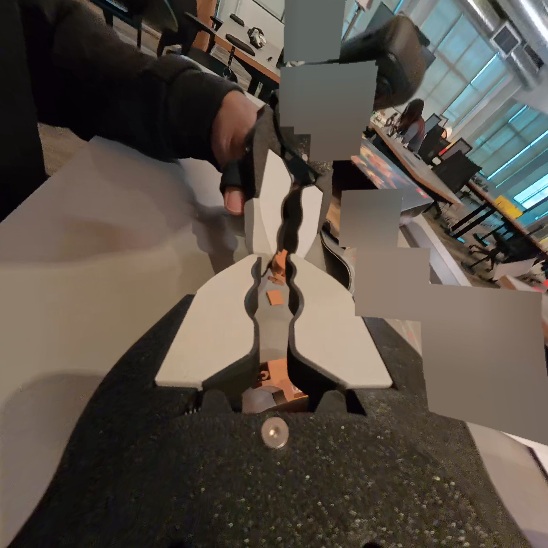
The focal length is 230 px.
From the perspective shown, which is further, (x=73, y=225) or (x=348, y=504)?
(x=73, y=225)

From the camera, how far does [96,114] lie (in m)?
0.247

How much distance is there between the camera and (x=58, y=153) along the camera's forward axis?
1.173 metres

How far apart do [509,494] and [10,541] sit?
0.393 meters

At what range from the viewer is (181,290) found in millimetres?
196

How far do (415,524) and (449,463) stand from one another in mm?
17

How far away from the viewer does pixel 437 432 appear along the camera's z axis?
5.4 cm

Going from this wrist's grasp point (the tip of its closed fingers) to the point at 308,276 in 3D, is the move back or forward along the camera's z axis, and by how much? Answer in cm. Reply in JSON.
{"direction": "back", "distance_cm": 3.7}

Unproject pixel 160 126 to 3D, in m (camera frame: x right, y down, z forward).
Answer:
(-0.122, -0.158, 0.246)

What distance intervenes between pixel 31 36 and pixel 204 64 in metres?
2.007

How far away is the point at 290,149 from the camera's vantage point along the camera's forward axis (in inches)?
7.08

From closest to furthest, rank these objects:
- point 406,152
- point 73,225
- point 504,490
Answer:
point 73,225, point 504,490, point 406,152

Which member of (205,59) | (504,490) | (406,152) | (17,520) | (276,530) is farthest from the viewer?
(406,152)

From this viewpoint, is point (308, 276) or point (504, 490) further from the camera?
point (504, 490)

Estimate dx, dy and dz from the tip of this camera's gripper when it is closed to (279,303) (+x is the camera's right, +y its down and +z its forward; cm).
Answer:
(0.6, 4.0, 9.1)

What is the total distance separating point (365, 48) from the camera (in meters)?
0.137

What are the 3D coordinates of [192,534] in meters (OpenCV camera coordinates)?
(-0.013, 0.042, 0.037)

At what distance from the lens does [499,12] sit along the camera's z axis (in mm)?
4241

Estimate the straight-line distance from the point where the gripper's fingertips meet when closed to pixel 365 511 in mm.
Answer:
117

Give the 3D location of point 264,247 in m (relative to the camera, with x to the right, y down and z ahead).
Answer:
(-0.007, -0.019, 0.167)

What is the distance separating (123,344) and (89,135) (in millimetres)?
261

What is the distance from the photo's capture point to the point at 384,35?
5.05 inches

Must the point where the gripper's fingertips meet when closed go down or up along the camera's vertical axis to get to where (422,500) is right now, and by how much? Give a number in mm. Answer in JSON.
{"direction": "down", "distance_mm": 50}

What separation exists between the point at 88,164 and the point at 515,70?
8.377 m

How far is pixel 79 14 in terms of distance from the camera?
22.2 centimetres

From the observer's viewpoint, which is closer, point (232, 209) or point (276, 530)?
point (276, 530)

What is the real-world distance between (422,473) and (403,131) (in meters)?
3.829
